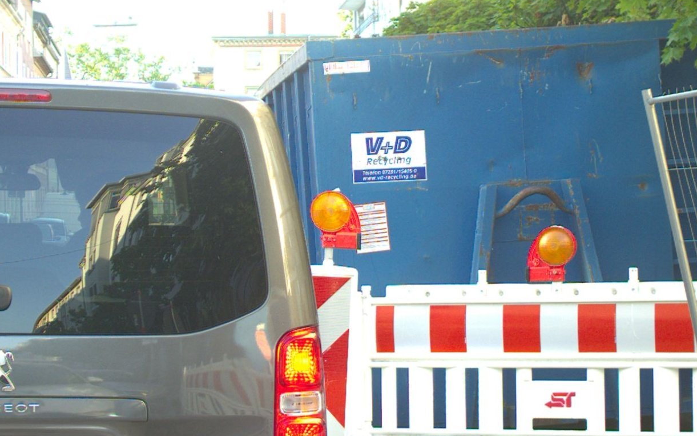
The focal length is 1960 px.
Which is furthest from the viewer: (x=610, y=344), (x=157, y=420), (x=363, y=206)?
(x=363, y=206)

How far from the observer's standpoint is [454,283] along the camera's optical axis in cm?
1126

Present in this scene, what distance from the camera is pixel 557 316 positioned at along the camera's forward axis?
33.5ft

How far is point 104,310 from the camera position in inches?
199

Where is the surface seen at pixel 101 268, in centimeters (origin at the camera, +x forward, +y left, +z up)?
(503, 64, -13)

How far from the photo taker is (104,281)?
200 inches

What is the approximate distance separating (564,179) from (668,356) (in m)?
2.06

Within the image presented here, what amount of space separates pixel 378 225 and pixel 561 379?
1.44 metres

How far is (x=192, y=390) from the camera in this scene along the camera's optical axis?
16.6 feet

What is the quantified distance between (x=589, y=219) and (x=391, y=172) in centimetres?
120

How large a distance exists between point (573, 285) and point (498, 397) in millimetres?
813

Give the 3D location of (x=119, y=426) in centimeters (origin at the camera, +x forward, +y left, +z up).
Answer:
(501, 59, -53)

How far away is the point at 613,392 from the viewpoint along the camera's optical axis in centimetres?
1190

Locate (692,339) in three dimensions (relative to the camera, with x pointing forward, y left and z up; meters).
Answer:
(9.98, -1.74, -0.61)

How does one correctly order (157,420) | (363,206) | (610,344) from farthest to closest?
(363,206)
(610,344)
(157,420)

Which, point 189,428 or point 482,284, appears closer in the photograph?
point 189,428

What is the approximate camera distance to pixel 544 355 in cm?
1023

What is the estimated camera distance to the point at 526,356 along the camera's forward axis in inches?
404

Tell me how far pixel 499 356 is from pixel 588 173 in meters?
1.92

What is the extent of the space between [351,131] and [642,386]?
2.32 meters

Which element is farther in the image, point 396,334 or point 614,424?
point 614,424

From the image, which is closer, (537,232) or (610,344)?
(610,344)

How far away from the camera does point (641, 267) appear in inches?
467
